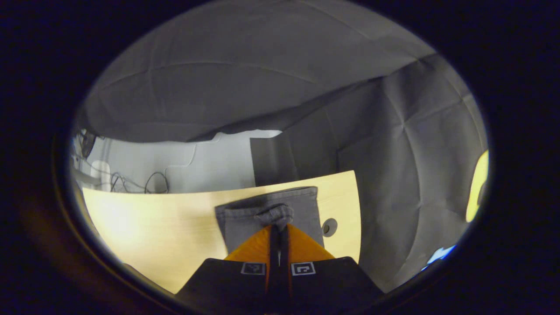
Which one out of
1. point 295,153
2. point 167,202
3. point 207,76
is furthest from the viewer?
point 295,153

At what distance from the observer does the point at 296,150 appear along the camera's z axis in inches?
43.67

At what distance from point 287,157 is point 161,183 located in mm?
1096

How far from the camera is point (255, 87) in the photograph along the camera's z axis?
564 mm

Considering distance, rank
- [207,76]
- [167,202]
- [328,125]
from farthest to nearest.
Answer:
[328,125] → [207,76] → [167,202]

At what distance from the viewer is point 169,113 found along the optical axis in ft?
1.787

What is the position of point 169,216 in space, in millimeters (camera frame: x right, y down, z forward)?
(-184, 107, 161)

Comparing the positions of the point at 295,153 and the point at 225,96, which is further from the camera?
the point at 295,153

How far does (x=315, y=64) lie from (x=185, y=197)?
0.663m

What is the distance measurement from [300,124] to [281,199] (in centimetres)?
90.6

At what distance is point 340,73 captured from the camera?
506mm

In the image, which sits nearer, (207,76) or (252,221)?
(252,221)

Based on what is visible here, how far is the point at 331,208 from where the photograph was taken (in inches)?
12.90

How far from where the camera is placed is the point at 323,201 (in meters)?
0.320

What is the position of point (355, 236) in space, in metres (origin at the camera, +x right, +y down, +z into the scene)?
(0.250, 0.287, 0.349)

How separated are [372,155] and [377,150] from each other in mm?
44

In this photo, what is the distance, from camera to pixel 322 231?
0.298 m

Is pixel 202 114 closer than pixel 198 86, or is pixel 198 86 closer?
pixel 198 86

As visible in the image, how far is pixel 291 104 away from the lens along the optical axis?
76.6 cm

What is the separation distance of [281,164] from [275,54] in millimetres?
1011

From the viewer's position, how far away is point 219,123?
79.3 cm

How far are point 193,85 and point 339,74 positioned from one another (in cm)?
67.2

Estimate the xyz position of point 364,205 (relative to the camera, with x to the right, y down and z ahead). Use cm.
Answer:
(40.5, 25.2, 55.1)
